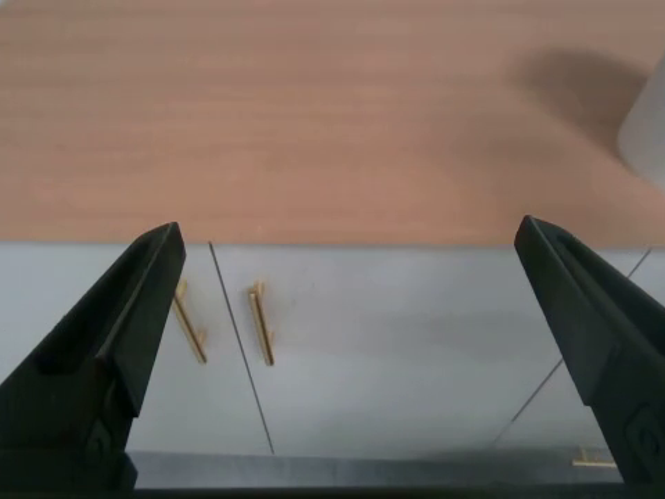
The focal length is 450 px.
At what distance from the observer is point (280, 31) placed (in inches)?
23.63

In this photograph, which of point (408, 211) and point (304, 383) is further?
point (304, 383)

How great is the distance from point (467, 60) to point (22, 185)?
51.1cm

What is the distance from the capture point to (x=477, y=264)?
389mm

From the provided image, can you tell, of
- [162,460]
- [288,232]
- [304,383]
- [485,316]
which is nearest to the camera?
[288,232]

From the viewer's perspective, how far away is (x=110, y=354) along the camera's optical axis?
3.11 inches

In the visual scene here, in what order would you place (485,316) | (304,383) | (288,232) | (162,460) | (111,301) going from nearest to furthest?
(111,301) < (288,232) < (485,316) < (304,383) < (162,460)

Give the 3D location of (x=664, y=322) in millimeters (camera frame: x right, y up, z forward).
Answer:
(64, -14, 85)

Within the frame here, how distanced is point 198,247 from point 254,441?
2.141ft

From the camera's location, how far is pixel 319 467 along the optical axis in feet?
3.215

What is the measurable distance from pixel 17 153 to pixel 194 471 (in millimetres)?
810

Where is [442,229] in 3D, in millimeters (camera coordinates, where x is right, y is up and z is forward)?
(89, 16, 360)

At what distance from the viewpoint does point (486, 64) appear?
21.93 inches

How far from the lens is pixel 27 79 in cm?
50.2

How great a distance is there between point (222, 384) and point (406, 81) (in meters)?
0.483

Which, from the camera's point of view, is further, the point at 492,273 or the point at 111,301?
the point at 492,273

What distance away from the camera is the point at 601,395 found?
8.9 centimetres

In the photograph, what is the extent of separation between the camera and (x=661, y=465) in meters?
0.073

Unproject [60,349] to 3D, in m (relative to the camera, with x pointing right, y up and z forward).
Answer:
(-0.049, -0.018, 0.079)

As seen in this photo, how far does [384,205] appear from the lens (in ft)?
1.229

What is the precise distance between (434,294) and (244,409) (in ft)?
1.482

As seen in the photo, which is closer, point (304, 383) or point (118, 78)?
point (118, 78)

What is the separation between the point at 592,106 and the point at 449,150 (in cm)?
19.8
